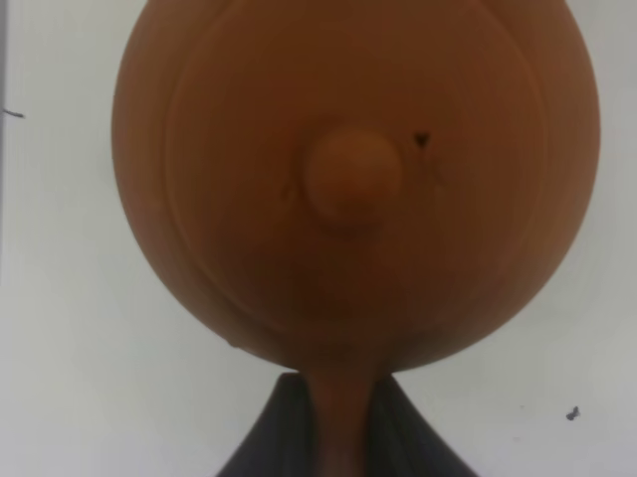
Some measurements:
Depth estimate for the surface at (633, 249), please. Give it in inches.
approximately 7.8 inches
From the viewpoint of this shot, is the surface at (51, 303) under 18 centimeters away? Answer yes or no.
no
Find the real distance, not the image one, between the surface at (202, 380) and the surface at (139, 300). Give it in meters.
approximately 0.046 meters
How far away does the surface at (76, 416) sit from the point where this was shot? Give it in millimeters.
approximately 312 millimeters
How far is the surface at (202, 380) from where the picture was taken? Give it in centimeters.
approximately 27.4 centimeters
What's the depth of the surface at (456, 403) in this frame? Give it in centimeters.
approximately 24.1 centimeters
